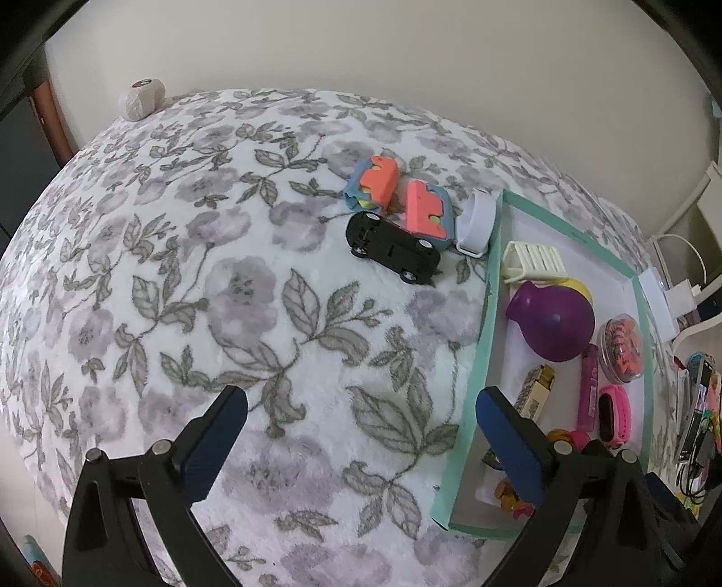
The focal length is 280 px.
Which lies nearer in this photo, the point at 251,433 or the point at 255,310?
the point at 251,433

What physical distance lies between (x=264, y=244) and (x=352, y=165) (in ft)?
0.449

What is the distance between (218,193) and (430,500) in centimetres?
32.4

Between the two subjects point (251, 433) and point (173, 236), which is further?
point (173, 236)

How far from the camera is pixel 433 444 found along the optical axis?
162 millimetres

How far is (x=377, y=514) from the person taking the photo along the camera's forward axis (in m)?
0.139

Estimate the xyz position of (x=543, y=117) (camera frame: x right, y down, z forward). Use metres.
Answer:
(0.306, -0.320, 0.299)

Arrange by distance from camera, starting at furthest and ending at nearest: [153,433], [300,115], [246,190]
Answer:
[300,115]
[246,190]
[153,433]

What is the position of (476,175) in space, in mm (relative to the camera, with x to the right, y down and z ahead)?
(142, -163, 287)

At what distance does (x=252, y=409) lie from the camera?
16.2 cm

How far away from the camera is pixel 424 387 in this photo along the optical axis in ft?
0.584

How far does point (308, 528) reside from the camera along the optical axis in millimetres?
131

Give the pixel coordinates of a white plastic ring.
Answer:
[476,222]

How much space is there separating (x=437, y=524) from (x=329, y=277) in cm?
19.4

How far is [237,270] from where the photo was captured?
0.204 m

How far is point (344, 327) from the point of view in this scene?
19.2 centimetres

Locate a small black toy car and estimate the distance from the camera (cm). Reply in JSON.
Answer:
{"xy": [394, 248], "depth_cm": 20.1}

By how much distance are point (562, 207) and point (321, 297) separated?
349mm

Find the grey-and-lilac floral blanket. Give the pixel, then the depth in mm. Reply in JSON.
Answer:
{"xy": [190, 280], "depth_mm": 196}

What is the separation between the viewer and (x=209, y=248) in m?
0.211
